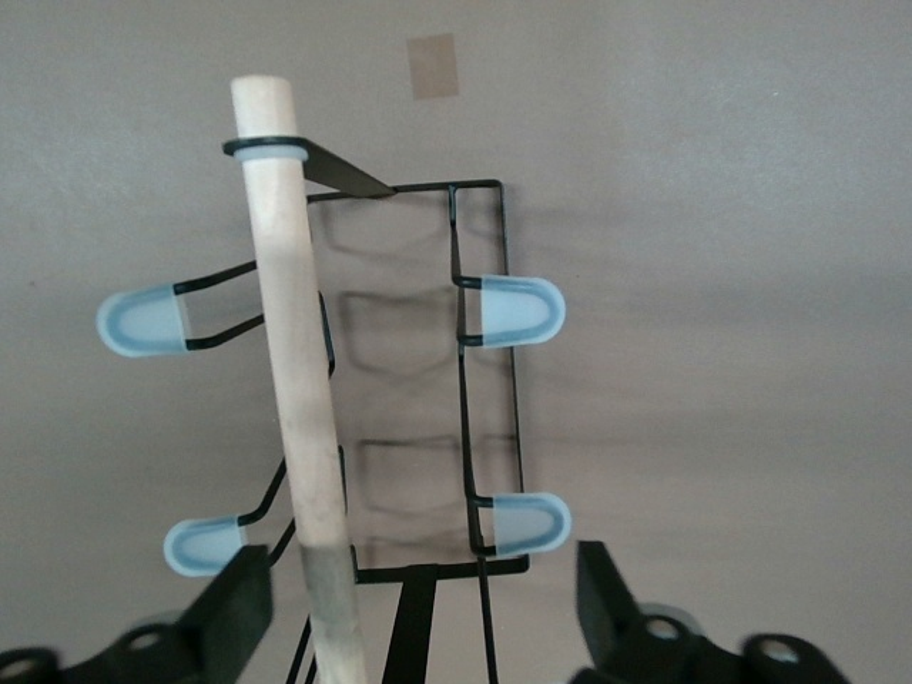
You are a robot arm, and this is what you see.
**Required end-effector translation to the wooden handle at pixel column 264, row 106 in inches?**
left: 1.3 inches / up: 4.7 inches / back: 1.3 inches

